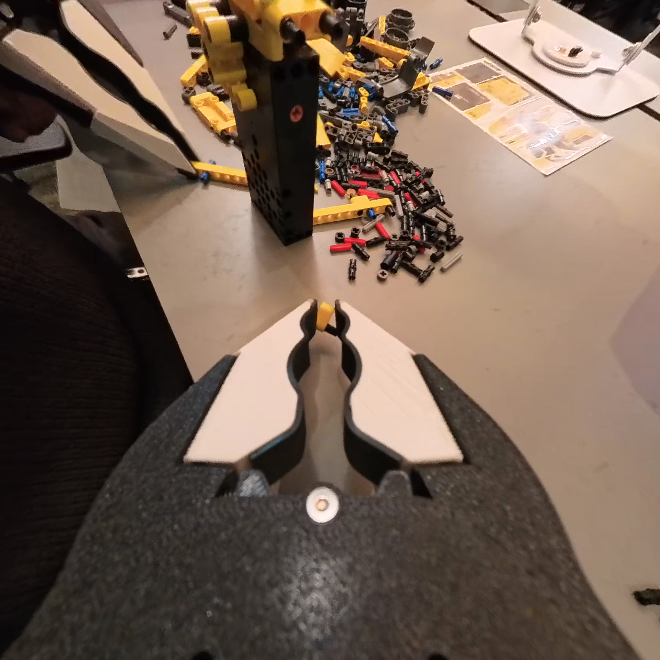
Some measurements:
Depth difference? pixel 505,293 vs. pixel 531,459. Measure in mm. 49 mm
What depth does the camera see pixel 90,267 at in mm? 205 mm
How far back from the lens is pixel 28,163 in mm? 332 mm
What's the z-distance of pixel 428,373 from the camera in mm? 89 mm
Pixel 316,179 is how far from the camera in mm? 237 mm
